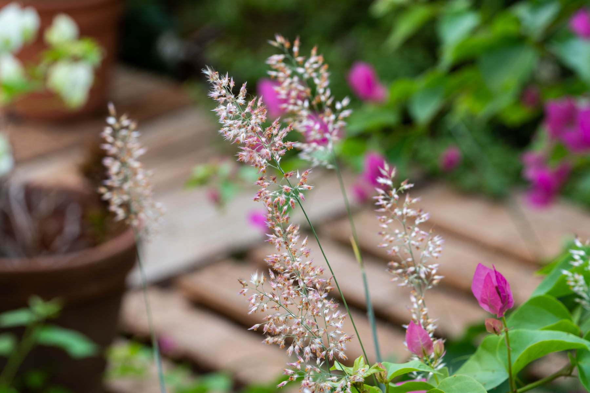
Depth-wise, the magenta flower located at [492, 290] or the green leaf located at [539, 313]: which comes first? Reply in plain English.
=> The magenta flower, I think.
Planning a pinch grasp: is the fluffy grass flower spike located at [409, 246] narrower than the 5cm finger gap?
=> yes
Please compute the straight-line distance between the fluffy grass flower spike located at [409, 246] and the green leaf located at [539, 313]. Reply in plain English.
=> It comes to 14.3cm.
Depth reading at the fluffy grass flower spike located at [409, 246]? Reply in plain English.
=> Close to 57.2cm.
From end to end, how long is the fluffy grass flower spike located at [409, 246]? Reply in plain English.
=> It's about 12.6cm long.
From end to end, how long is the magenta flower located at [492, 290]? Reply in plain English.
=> 3.1cm or so.
